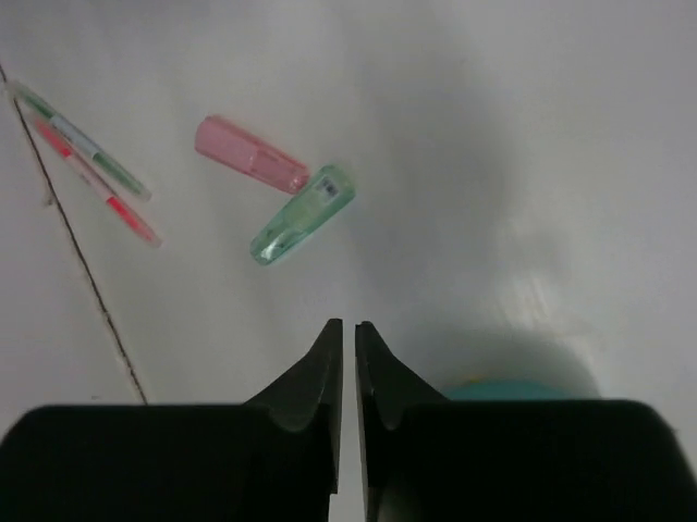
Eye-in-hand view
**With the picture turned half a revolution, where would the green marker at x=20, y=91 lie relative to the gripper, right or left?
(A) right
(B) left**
A

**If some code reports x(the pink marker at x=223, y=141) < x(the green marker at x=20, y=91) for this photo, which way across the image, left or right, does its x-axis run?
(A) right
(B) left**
B

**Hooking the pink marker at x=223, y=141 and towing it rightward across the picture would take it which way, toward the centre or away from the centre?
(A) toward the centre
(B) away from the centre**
A

